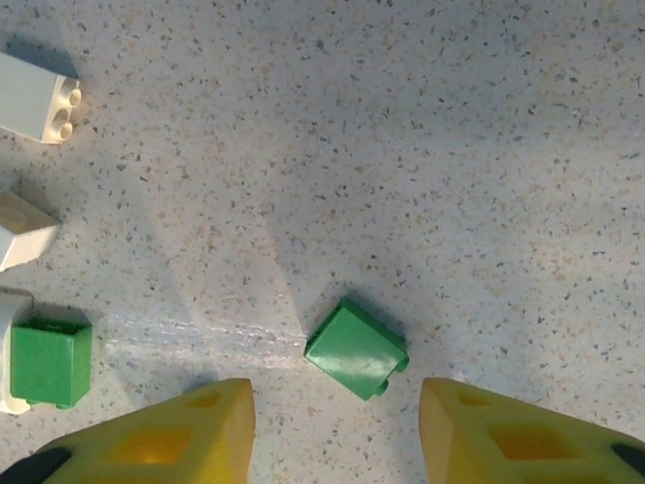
[INFO] the surface at (215,408) camera depth (centimetres): 7.6
[INFO] the surface at (80,437)/the green lego seen at (356,348) closer to camera: surface at (80,437)
[INFO] the surface at (147,208) observed depth (centimetres): 21.8
[INFO] the surface at (546,453) depth from viewpoint (centimetres): 7.0
[INFO] estimated depth of the surface at (375,329) (centimetres): 20.7
[INFO] viewer distance to the surface at (486,430) (centimetres): 6.8
[INFO] the surface at (126,151) z-depth (centimetres): 21.3
